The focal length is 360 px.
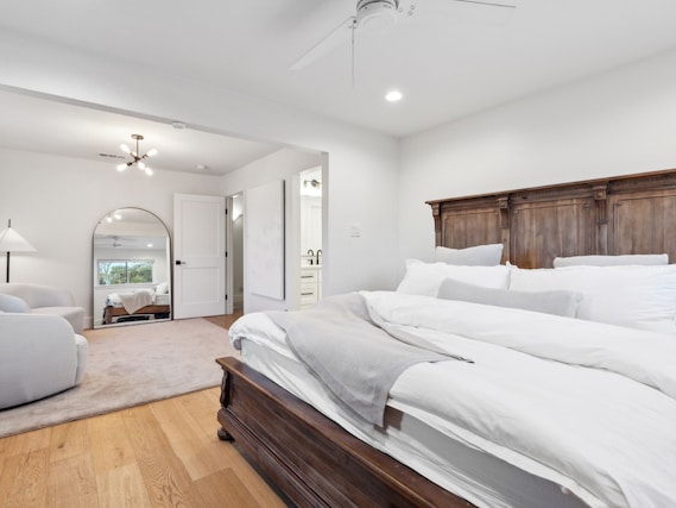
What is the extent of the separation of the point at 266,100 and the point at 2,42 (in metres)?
1.77

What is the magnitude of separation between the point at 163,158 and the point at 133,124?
1.49 meters

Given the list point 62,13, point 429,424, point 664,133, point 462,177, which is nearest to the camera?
point 429,424

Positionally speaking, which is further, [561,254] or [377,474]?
[561,254]

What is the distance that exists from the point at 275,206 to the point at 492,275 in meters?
3.31

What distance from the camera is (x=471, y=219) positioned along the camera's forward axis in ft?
11.2

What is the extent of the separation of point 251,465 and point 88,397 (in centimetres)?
162

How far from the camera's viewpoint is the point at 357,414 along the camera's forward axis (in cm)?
132

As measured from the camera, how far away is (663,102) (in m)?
2.49

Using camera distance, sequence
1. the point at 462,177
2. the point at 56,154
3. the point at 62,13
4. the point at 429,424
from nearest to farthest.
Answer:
the point at 429,424 → the point at 62,13 → the point at 462,177 → the point at 56,154

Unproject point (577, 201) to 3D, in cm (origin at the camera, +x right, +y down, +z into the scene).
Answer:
(182, -40, 277)

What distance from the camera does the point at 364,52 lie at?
2493mm

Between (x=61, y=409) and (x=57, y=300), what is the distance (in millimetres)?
2420

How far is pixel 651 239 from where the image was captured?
7.95 feet

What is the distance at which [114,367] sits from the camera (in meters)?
3.42

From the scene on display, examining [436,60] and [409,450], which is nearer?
[409,450]

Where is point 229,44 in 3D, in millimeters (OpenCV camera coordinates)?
(-720, -1392, 2404)

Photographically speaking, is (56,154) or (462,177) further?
(56,154)

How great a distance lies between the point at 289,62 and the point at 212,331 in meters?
3.63

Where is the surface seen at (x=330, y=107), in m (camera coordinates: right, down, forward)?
(-0.07, -1.39, 3.44)

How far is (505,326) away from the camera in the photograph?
161 centimetres

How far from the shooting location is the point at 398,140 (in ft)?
14.2

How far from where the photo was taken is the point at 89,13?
6.80ft
